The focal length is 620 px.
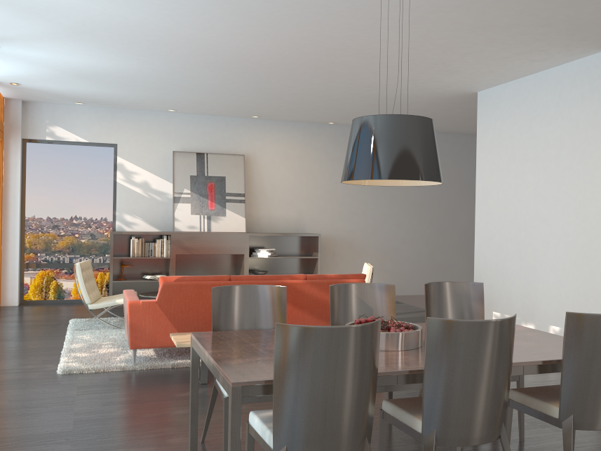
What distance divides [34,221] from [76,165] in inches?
43.3

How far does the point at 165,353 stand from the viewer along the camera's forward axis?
6250 millimetres

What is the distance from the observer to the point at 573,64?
258 inches

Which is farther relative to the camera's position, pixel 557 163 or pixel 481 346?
pixel 557 163

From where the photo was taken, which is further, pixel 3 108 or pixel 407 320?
pixel 3 108

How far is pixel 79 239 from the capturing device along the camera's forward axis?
10.1 meters

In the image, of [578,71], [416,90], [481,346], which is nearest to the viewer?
[481,346]

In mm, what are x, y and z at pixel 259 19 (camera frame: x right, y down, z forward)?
(-363, -1812, 5469)

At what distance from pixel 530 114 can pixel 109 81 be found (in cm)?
530

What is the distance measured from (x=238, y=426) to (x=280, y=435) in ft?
0.59

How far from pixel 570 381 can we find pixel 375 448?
4.32 feet

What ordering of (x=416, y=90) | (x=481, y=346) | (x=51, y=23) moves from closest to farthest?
(x=481, y=346) < (x=51, y=23) < (x=416, y=90)

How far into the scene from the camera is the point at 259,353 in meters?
3.13

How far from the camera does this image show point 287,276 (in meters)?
6.11

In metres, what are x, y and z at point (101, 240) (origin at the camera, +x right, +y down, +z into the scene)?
(-3.23, 0.25, 10.19)

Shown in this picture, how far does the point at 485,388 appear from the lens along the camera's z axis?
9.00ft

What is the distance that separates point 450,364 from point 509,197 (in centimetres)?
530

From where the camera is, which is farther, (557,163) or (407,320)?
(407,320)

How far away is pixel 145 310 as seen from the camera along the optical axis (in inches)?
222

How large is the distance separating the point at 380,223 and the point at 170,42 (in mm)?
6335

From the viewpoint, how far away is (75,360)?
5875 millimetres

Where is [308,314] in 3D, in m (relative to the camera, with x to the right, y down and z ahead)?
(0.08, 0.88, 6.15)

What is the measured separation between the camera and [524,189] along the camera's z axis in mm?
7292
